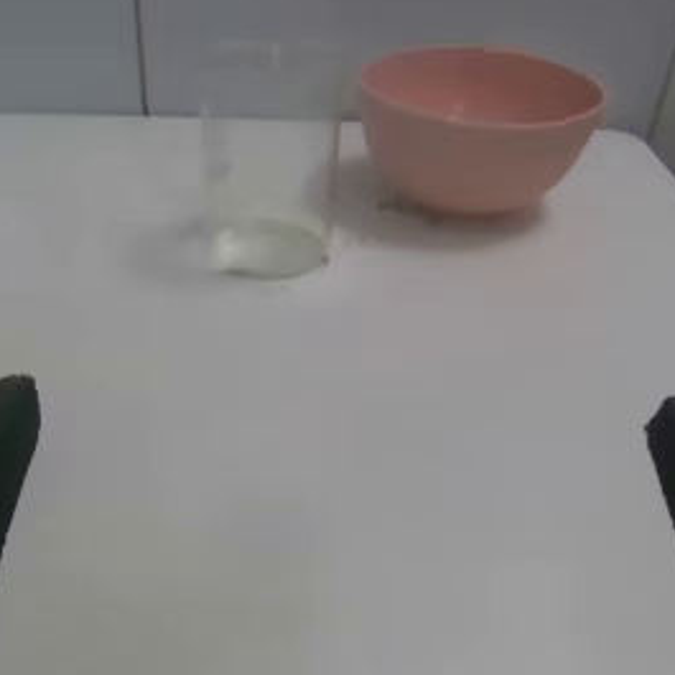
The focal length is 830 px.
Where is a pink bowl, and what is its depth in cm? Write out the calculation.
Location: (480, 156)
Edge pixels: (365, 129), (592, 129)
Apparent span = 592 - 365 = 227 px
True span ≈ 12.7 cm
Depth = focal length × true span / apparent span = 830 × 12.7 / 227 = 46.4 cm
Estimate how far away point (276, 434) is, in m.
0.360
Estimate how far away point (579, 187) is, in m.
0.562
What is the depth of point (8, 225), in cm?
50.6
